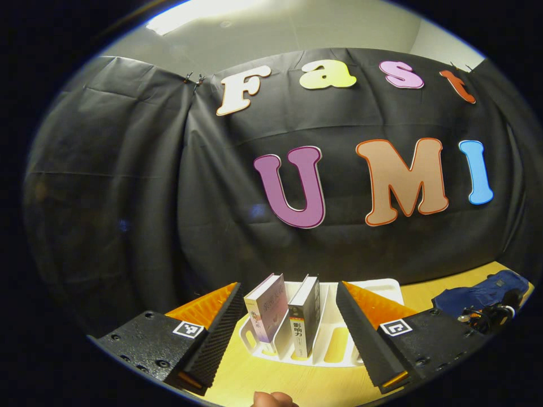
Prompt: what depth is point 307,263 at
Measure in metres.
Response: About 0.659 m.

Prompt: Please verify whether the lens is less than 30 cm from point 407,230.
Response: No.

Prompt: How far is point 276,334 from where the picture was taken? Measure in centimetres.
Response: About 27.4 cm.

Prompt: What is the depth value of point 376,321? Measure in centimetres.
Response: About 6.9 cm.

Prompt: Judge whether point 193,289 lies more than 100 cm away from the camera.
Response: No.

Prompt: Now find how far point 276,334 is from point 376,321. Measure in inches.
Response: About 12.2 in.

